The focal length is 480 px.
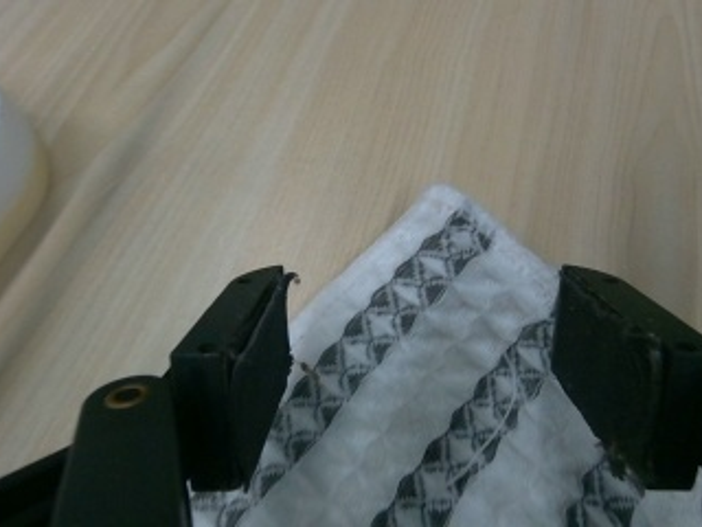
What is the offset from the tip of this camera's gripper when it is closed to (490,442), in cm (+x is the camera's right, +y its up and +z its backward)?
(1.8, -3.9, -0.7)

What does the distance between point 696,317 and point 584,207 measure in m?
0.05

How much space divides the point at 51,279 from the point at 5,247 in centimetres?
1.4

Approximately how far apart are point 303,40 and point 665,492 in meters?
0.18

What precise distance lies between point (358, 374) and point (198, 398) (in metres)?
0.06

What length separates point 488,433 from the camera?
0.12 m

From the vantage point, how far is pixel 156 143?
158mm

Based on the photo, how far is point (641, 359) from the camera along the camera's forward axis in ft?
0.22

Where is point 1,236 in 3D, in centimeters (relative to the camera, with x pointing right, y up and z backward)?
(-9.3, 0.7, -13.3)

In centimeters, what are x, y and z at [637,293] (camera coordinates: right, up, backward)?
(5.1, -0.5, -8.1)

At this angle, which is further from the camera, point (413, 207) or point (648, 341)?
point (413, 207)

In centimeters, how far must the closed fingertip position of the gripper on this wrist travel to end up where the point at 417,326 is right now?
2.3

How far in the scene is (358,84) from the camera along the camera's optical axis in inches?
6.80

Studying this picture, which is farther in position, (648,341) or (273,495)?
(273,495)

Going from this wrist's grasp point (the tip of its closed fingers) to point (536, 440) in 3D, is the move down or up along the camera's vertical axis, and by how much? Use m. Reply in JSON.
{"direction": "down", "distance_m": 0.038}

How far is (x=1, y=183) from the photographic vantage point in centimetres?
12.9

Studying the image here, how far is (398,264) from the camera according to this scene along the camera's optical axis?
0.14m

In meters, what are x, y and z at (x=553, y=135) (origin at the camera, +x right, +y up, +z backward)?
(0.074, 0.046, -0.167)

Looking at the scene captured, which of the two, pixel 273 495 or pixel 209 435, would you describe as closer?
pixel 209 435

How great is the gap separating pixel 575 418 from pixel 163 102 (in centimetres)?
16.1

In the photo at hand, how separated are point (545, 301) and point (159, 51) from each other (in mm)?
158

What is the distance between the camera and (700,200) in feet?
0.52

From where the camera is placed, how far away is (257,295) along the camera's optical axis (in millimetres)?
86

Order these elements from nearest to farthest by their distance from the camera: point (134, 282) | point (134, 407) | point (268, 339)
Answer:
point (134, 407), point (268, 339), point (134, 282)

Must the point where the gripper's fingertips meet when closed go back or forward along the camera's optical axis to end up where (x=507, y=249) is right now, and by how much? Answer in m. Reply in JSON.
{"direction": "forward", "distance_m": 0.032}

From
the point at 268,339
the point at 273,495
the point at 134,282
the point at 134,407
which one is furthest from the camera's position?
the point at 134,282

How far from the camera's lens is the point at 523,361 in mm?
128
